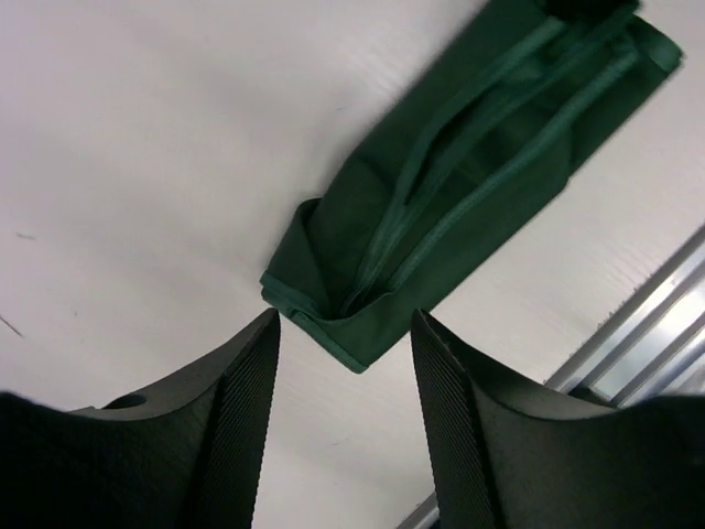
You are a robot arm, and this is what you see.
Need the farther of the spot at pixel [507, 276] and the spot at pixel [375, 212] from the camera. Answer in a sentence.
The spot at pixel [507, 276] is deeper.

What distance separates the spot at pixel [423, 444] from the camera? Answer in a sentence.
It's roughly 31.7 cm from the lens.

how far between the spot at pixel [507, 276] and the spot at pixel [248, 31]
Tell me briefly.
Somewhere around 20.2 cm.

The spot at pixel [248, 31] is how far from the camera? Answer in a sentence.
It's roughly 21.9 cm from the lens.

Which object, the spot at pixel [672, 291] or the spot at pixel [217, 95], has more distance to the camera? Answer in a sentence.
It's the spot at pixel [672, 291].

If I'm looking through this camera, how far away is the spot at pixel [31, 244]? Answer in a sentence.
That's 25.6 cm.

